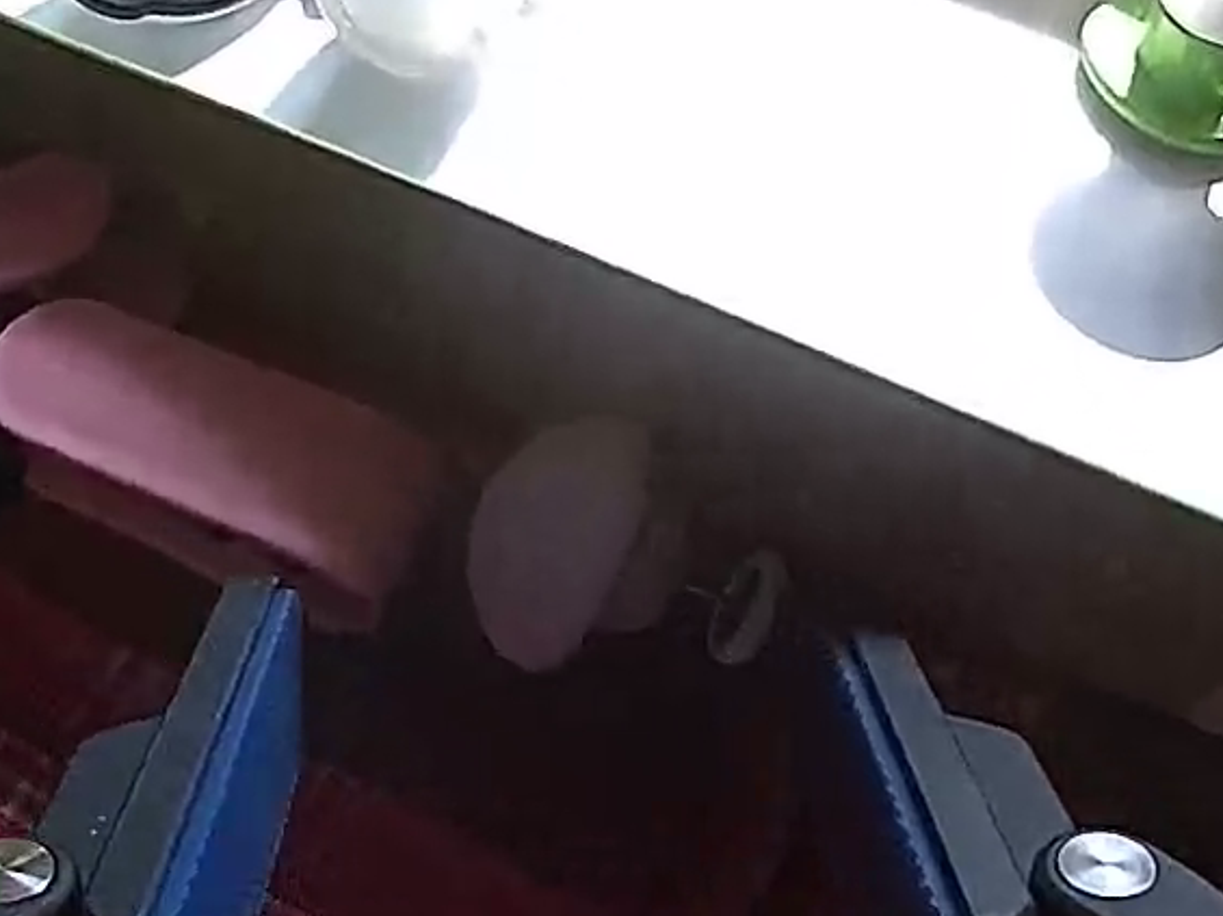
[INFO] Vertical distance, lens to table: 0.13 m
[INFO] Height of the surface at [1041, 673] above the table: 0.00 m
